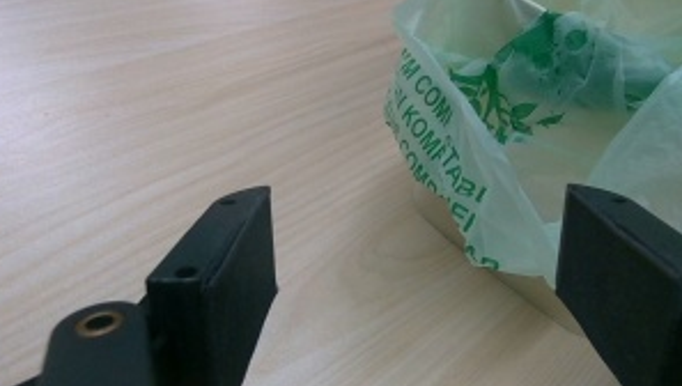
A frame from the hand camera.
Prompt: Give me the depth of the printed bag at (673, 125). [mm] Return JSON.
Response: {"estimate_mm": 147}

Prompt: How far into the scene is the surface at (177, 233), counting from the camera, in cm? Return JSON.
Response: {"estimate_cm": 26.6}

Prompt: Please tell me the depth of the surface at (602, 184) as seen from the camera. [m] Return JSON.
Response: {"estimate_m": 0.161}

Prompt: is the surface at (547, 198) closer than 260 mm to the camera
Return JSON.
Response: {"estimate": true}

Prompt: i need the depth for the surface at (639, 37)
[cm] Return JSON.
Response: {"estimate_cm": 24.6}

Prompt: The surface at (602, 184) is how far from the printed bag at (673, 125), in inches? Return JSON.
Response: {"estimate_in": 1.1}

